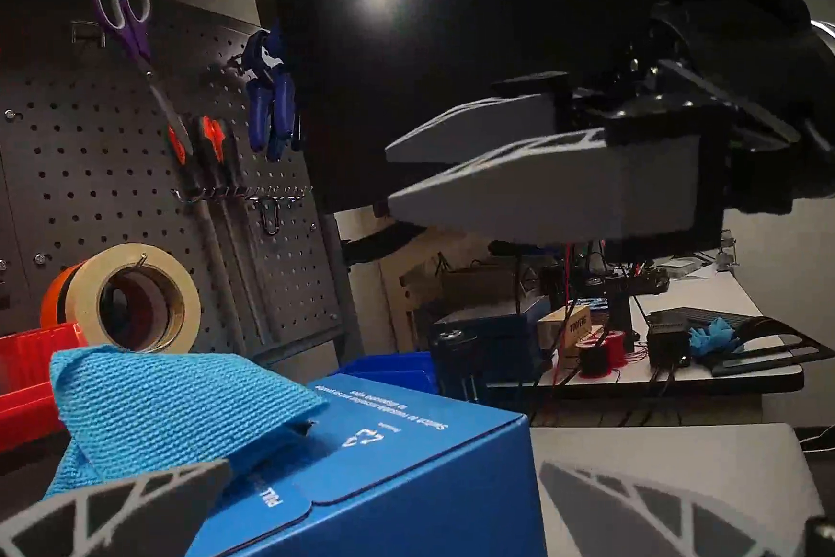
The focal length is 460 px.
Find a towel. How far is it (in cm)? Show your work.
Pixel: (138, 413)
Edge pixels: (63, 422), (312, 392)
Span in pixels = √((312 − 63)² + (422 − 392)²) = 251 px
True span ≈ 8.5 cm
Depth = focal length × true span ÷ span in pixels = 460 × 8.5 ÷ 251 = 15.6 cm
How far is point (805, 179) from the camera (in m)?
0.141
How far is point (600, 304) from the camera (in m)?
1.152
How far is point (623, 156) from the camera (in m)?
0.107
